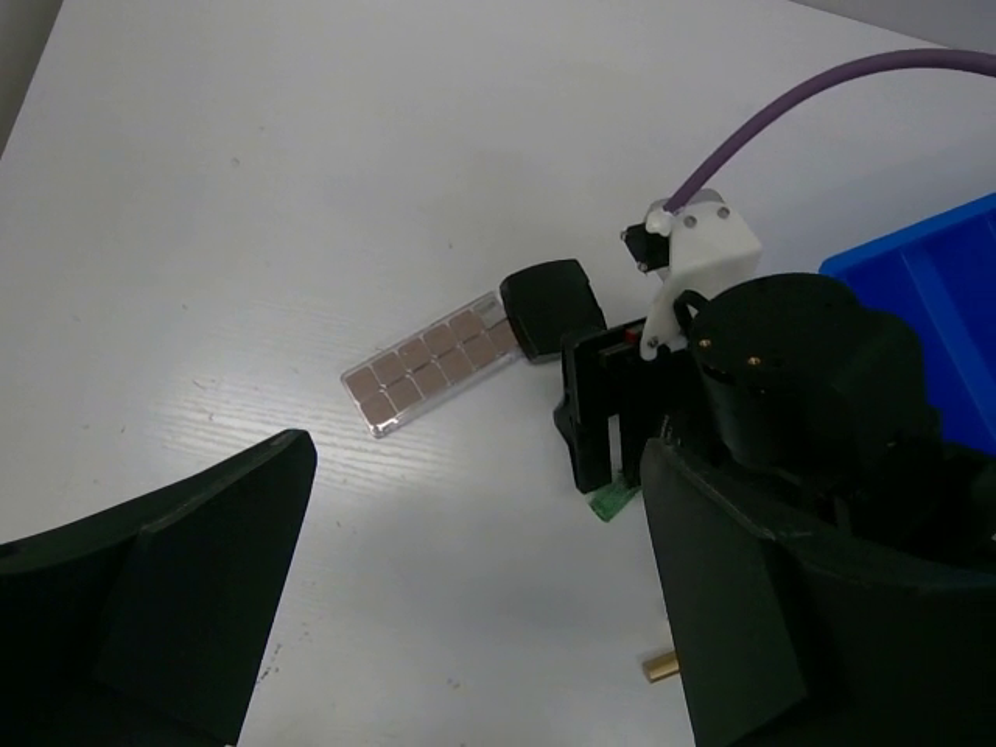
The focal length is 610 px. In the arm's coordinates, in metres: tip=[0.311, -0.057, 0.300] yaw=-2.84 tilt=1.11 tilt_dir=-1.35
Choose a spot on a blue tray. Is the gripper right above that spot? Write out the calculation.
Blue tray: at (897, 284)
Going straight down, the gripper lands at: (423, 491)
Gap right in the picture ≈ 0.345 m
Gap up in the picture ≈ 0.156 m
Picture right, in the arm's axes = (cos(yaw), sin(yaw)) = (cos(-2.84), sin(-2.84)) = (-0.955, -0.297)
Picture up, in the arm's axes = (-sin(yaw), cos(yaw)) = (0.297, -0.955)
Move = gap right × picture right + gap up × picture up = 0.345 × (-0.955, -0.297) + 0.156 × (0.297, -0.955) = (-0.283, -0.251) m
Goal = tip + move = (0.311, -0.057) + (-0.283, -0.251) = (0.028, -0.308) m
Length of the move = √((-0.283)² + (-0.251)²) = 0.378 m
Lined up (within 0.02 m)? 0.378 ≥ 0.02, so no
